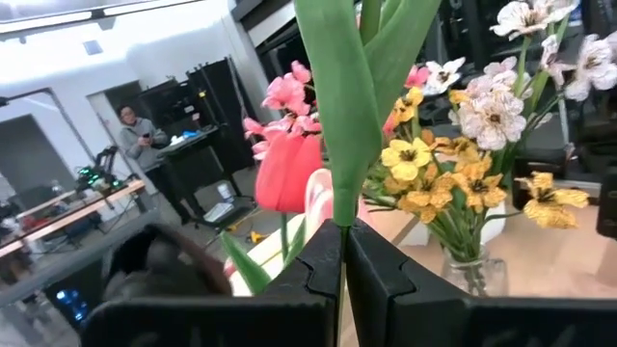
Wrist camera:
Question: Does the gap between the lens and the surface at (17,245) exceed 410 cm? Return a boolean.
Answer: False

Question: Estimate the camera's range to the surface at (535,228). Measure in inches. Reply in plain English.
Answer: The z-distance from the camera to the surface at (535,228) is 20 in.

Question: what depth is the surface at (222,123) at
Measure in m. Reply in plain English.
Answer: Along the camera's viewing axis, the surface at (222,123) is 3.26 m out.

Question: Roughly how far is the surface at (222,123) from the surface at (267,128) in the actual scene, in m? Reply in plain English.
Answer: The surface at (222,123) and the surface at (267,128) sit about 3.18 m from each other.

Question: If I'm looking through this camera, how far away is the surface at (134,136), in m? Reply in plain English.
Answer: The surface at (134,136) sits 3.23 m from the camera.

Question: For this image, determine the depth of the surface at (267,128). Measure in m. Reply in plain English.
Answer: The surface at (267,128) appears at a camera distance of 0.25 m.

